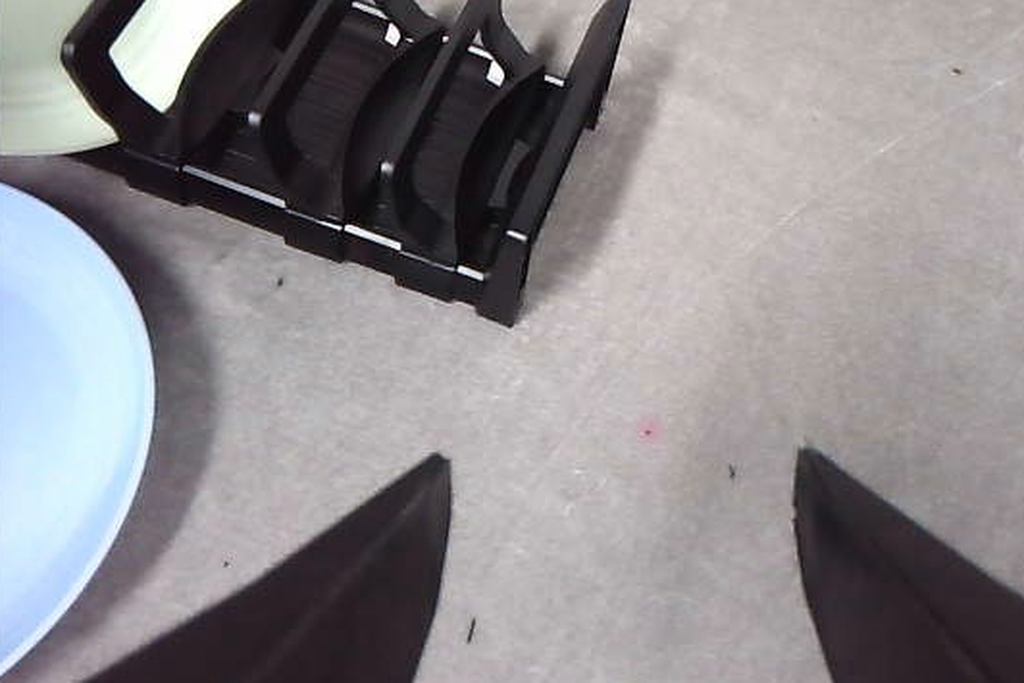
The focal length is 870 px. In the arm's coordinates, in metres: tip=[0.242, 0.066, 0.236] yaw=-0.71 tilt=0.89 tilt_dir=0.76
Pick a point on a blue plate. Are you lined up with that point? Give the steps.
Blue plate: at (74, 360)
Going straight down, the gripper lands at: (547, 649)
Gap right in the picture ≈ -0.173 m
Gap up in the picture ≈ 0.088 m
Picture right, in the arm's axes = (cos(yaw), sin(yaw)) = (cos(-0.71), sin(-0.71)) = (0.758, -0.652)
Picture up, in the arm's axes = (-sin(yaw), cos(yaw)) = (0.652, 0.758)
Move = gap right × picture right + gap up × picture up = -0.173 × (0.758, -0.652) + 0.088 × (0.652, 0.758) = (-0.074, 0.179) m
New position = tip + move = (0.242, 0.066) + (-0.074, 0.179) = (0.168, 0.245) m
Length of the move = √((-0.074)² + 0.179²) = 0.194 m
Lined up (within 0.02 m)? 0.194 ≥ 0.02, so no
